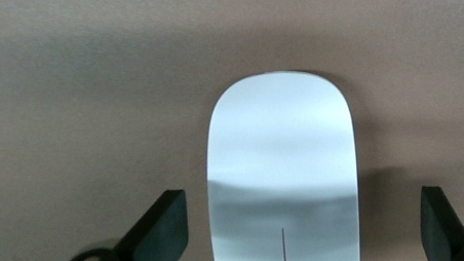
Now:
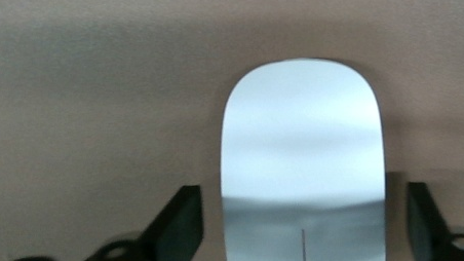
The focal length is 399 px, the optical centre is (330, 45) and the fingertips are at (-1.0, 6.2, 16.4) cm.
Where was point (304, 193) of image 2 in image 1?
[285, 191]
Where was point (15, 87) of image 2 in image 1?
[19, 101]
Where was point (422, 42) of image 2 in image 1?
[393, 54]
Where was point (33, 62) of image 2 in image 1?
[35, 77]
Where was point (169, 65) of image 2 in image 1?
[160, 78]
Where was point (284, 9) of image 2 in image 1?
[265, 26]
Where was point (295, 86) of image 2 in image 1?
[275, 97]
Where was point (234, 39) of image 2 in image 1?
[219, 54]
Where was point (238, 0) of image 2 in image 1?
[223, 18]
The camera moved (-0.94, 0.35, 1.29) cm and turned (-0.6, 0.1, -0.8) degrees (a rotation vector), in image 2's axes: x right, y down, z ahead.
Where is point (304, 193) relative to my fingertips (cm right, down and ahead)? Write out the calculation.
In image 1: (285, 191)
Lens distortion: small
With the camera's turn undone = (285, 191) rotated by (0.6, -0.1, 0.8) degrees = (282, 186)
Disparity in x = 282 − 304 = -22 px
Pixels from centre = 282 − 330 = -48 px
Depth = (focal length × move right − pixels from centre × move ahead) ÷ disparity = (399 × (-0.94) − (-48) × 1.29) ÷ (-22) = (-375.06 − (-61.92)) ÷ (-22) = -313.14 ÷ (-22) = 14.2 cm
Right of the camera = (x − centre x) × depth ÷ focal length = (304 − 330) × 14.2 ÷ 399 = -0.9 cm
Down from the camera = (y − centre y) × depth ÷ focal length = (193 − 45) × 14.2 ÷ 399 = 5.3 cm
From the fingertips = (right, down, depth) − fingertips = (-0.9, 5.3, 14.2) − (-1.0, 6.2, 16.4) = (0.1, -0.9, -2.2) cm
Between the fingers? maybe
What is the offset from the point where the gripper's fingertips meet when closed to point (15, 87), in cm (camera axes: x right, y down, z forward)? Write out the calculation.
In image 1: (19, 101)
Lens distortion: small
With the camera's turn undone = (19, 101) rotated by (0.6, -0.1, 0.8) degrees = (18, 92)
Disparity in y = 92 − 87 = 5 px, too small to triangulate
Estimated depth ≈ 15.6 cm
Right of the camera ≈ -12.5 cm
Down from the camera ≈ 1.7 cm
From the fingertips = (right, down, depth) − fingertips = (-12.5, 1.7, 15.6) − (-1.0, 6.2, 16.4) = (-11.5, -4.5, -0.8) cm
Between the fingers? no
